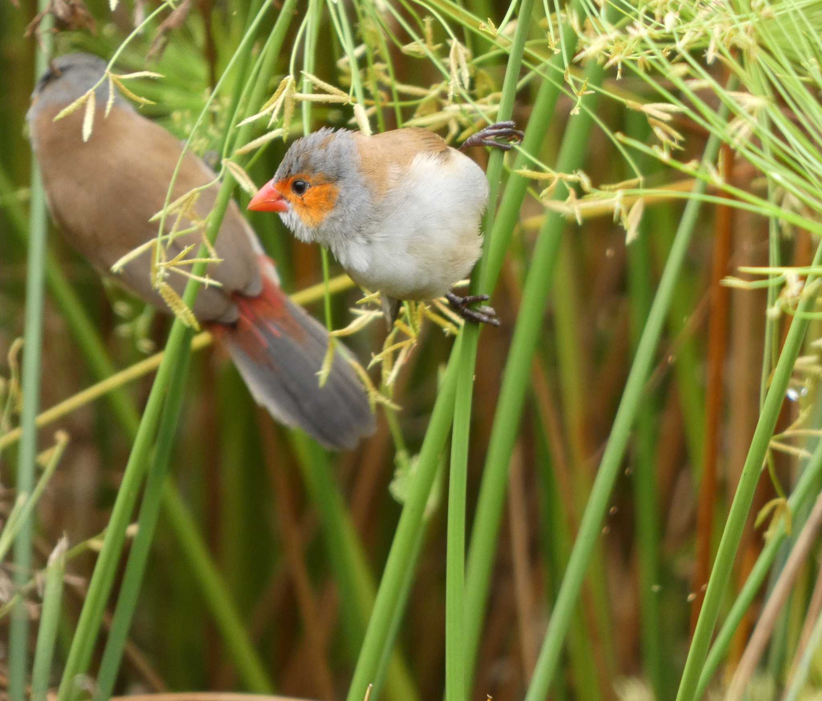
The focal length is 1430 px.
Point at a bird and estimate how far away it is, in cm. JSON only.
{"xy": [244, 273], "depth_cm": 26.8}
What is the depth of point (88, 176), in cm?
28.1
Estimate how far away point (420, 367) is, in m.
0.343
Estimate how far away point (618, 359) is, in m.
0.322
